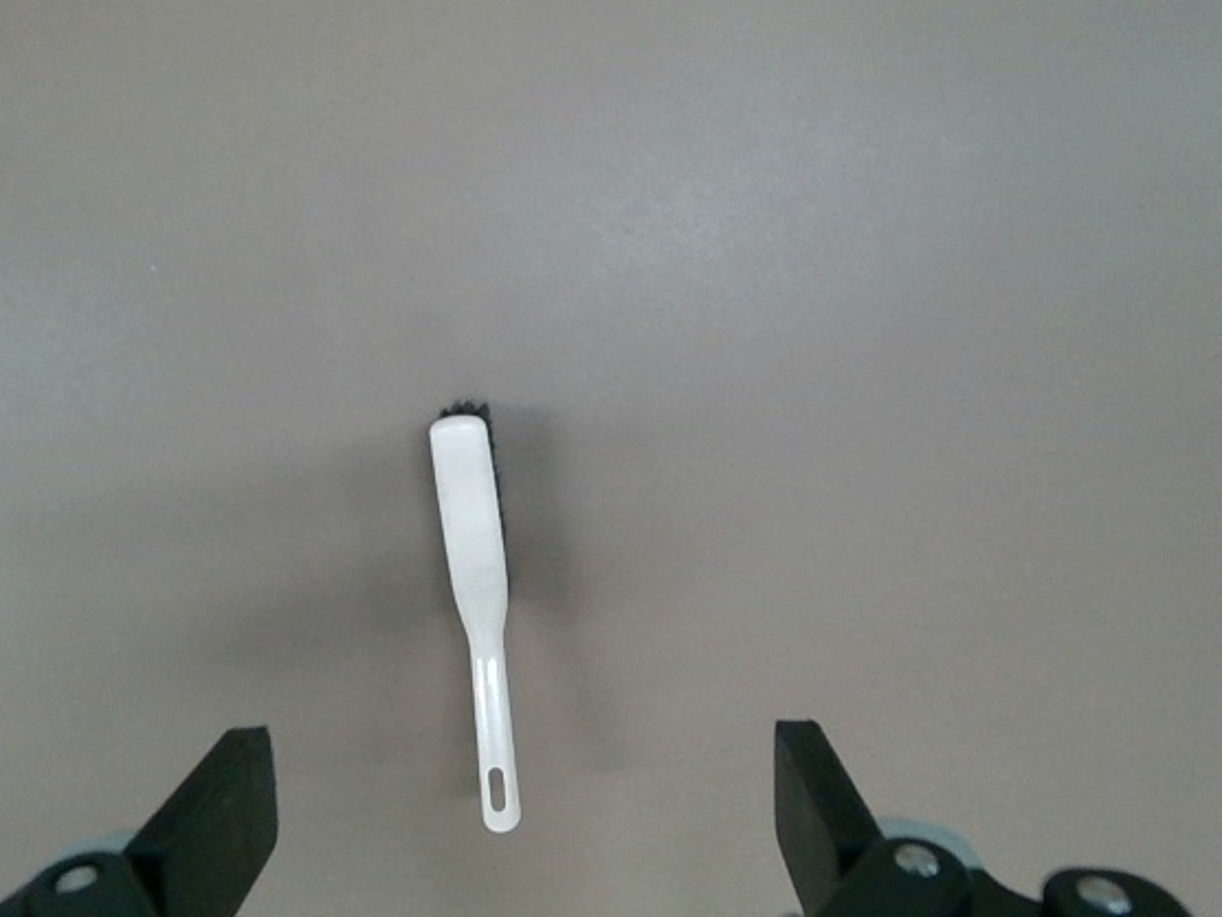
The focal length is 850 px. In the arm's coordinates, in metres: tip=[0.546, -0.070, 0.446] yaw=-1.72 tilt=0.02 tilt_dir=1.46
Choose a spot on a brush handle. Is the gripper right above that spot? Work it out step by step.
Brush handle: at (491, 665)
Spot straight below the gripper: (573, 438)
Gap right in the image ≈ -0.056 m
Gap up in the image ≈ -0.148 m
Image right, in the arm's axes = (cos(yaw), sin(yaw)) = (cos(-1.72), sin(-1.72)) = (-0.149, -0.989)
Image up, in the arm's axes = (-sin(yaw), cos(yaw)) = (0.989, -0.149)
Move = gap right × image right + gap up × image up = -0.056 × (-0.149, -0.989) + (-0.148) × (0.989, -0.149) = (-0.138, 0.077) m
Goal = tip + move = (0.546, -0.070) + (-0.138, 0.077) = (0.408, 0.007) m
Length of the move = √((-0.138)² + 0.077²) = 0.158 m
Lined up (within 0.02 m)? 0.158 ≥ 0.02, so no
